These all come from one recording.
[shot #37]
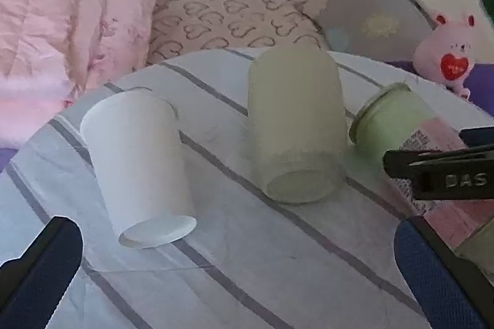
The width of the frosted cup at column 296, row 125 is 70 millimeters.
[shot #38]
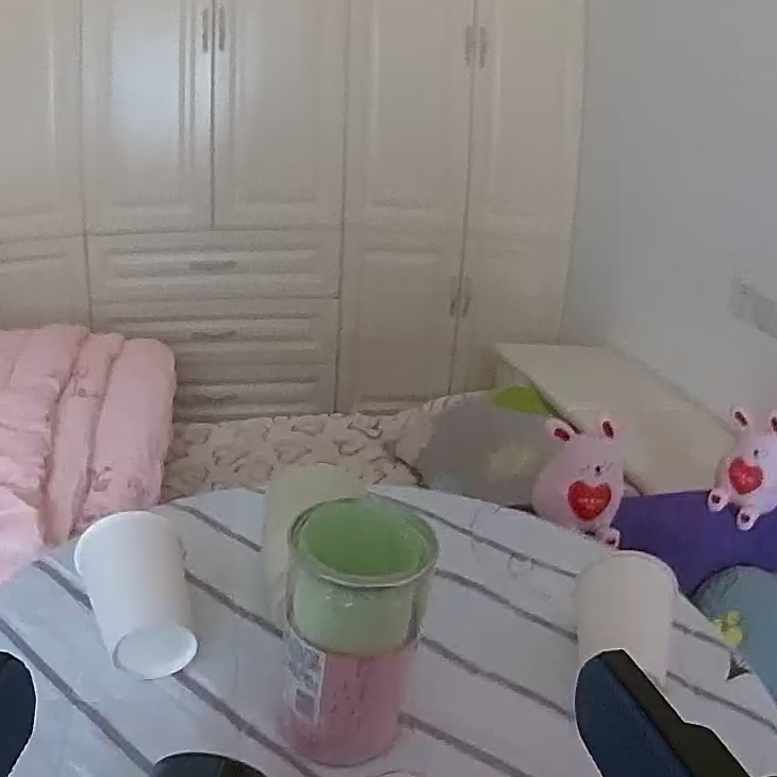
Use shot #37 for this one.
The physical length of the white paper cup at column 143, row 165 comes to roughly 104 millimeters.
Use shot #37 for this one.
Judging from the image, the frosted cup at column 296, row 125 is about 120 millimeters long.
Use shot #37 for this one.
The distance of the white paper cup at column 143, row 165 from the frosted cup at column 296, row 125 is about 102 millimeters.
